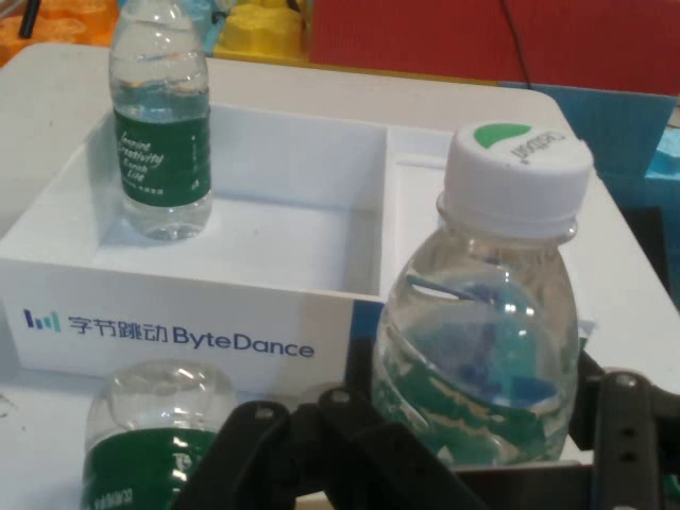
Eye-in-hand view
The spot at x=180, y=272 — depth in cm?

43.5 centimeters.

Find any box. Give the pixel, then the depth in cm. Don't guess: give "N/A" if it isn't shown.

x=266, y=288, 31.1 centimeters

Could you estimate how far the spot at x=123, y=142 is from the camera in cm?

41.4 centimeters.

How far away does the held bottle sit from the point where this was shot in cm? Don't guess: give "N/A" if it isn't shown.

14.8 centimeters.

